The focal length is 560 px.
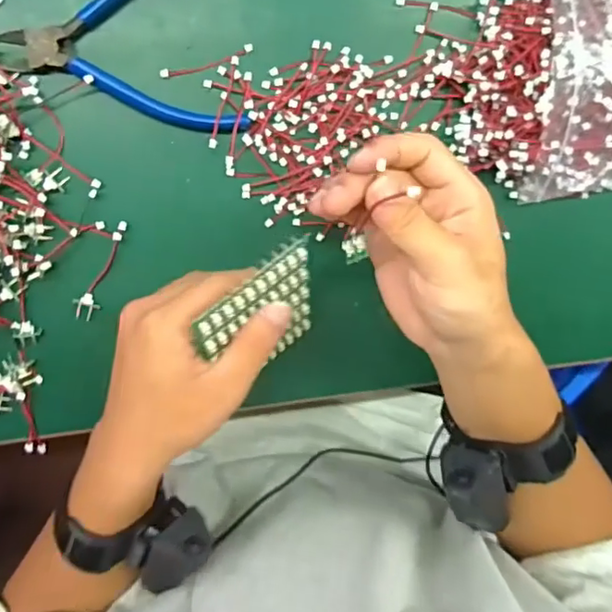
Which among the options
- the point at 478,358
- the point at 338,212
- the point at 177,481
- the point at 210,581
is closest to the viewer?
the point at 338,212

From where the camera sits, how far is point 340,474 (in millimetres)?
456

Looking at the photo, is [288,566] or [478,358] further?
[288,566]

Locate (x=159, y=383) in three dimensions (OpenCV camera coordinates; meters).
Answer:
(-0.076, 0.040, 0.289)

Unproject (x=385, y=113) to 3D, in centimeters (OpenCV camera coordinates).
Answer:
(5.0, -12.2, 35.2)

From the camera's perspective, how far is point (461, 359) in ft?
1.03

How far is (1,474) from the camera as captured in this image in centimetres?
64.8

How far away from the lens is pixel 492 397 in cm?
32.9

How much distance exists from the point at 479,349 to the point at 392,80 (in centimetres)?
17.4

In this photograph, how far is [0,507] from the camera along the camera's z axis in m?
0.66

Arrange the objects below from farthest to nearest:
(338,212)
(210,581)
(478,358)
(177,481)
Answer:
(177,481) → (210,581) → (478,358) → (338,212)

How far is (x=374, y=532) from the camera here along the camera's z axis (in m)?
0.36

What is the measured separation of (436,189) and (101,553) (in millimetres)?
277

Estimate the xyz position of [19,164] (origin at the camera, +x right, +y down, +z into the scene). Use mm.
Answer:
(-169, -84, 319)

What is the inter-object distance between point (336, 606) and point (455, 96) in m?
0.31

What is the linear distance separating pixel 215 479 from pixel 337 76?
0.34 m

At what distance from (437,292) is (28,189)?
241 mm

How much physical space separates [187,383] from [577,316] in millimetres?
335

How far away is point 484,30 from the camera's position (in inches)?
13.69

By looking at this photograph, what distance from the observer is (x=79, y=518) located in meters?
0.32

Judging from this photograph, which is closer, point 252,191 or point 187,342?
point 187,342

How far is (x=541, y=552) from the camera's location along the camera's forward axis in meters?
0.39

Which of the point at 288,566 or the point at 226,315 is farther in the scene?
the point at 288,566
